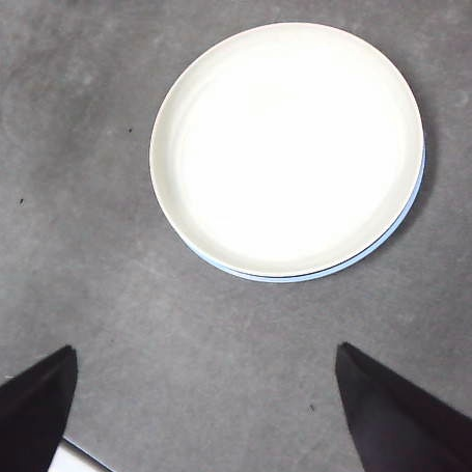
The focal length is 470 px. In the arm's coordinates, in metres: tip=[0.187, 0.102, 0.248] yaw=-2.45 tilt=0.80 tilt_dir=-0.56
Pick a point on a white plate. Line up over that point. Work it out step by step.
White plate: at (286, 145)
Spot straight below the gripper: (305, 407)
Error right in the picture ≈ 0.000 m
Error up in the picture ≈ 0.204 m
Picture right, in the arm's axes = (cos(yaw), sin(yaw)) = (cos(-2.45), sin(-2.45)) = (-0.770, -0.638)
Picture up, in the arm's axes = (-sin(yaw), cos(yaw)) = (0.638, -0.770)
Move = error right × picture right + error up × picture up = 0.000 × (-0.770, -0.638) + 0.204 × (0.638, -0.770) = (0.130, -0.157) m
New position = tip + move = (0.187, 0.102) + (0.130, -0.157) = (0.317, -0.055) m
Length of the move = √(0.130² + (-0.157)²) = 0.204 m
Already lined up (within 0.02 m)? 0.204 ≥ 0.02, so no
